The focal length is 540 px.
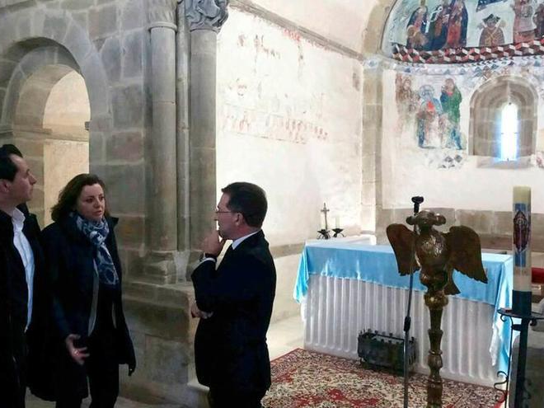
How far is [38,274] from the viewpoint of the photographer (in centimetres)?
222

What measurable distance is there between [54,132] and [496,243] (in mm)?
5958

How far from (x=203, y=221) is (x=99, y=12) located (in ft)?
6.17

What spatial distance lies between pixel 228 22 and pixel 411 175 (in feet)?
13.3

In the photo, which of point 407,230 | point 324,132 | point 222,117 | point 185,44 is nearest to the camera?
point 407,230

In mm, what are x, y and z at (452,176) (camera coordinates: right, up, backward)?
(2577, 389, -7890)

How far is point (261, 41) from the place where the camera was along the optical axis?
220 inches

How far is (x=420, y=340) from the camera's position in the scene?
4.38 meters

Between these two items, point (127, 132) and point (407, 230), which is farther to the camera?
point (127, 132)

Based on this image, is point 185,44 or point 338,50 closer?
point 185,44

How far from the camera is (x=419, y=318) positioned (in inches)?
173

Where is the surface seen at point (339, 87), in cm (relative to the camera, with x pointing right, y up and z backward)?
(88, 153, -719)

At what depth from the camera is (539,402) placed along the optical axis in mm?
2840

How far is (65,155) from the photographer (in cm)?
664

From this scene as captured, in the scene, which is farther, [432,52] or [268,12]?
[432,52]

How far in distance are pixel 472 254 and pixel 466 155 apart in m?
5.98

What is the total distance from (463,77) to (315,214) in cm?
311

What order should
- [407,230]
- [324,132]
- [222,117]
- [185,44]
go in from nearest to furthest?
1. [407,230]
2. [185,44]
3. [222,117]
4. [324,132]

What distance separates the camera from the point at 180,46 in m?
4.03

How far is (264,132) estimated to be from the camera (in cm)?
569

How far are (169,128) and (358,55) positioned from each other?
4375 mm

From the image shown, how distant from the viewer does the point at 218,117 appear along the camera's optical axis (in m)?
5.04

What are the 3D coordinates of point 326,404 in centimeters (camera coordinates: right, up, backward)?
(38, -138, -376)
